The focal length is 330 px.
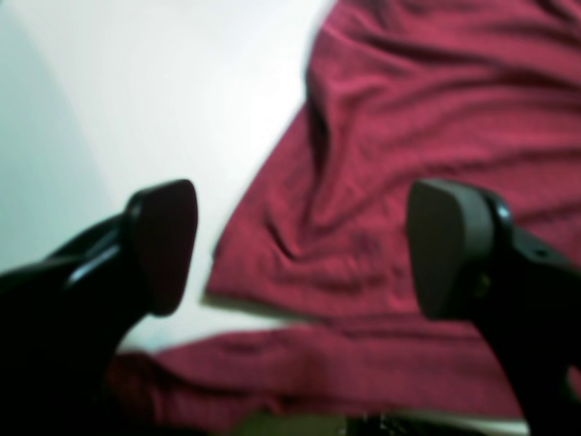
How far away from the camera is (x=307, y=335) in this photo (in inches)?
7.32

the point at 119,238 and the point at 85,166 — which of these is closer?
the point at 119,238

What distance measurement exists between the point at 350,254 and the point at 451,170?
3.75 inches

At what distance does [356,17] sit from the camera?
0.243 m

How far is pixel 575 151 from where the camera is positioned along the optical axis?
0.231 meters

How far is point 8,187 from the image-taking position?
0.192 m

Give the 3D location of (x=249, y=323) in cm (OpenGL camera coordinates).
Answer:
(-2.3, -6.0, -18.6)

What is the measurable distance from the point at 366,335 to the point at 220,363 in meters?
0.083

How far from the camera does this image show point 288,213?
19.9cm

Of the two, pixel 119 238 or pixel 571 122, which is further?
pixel 571 122

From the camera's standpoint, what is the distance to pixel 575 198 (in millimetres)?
220

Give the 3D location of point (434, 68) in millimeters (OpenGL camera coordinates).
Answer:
(106, 110, -237)

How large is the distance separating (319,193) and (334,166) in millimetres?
20

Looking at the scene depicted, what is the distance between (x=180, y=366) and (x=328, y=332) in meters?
0.082

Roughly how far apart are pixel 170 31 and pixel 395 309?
0.763ft

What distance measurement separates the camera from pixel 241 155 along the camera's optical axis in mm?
210

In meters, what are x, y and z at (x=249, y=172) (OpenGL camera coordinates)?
(-0.025, 0.028, -0.207)

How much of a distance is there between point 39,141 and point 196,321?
14.2 cm

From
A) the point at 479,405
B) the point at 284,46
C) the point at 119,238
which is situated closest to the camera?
the point at 119,238

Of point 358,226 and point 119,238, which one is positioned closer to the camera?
point 119,238

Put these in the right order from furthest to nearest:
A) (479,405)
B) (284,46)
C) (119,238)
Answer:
1. (284,46)
2. (479,405)
3. (119,238)

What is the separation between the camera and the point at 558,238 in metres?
0.210

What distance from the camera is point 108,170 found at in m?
0.200
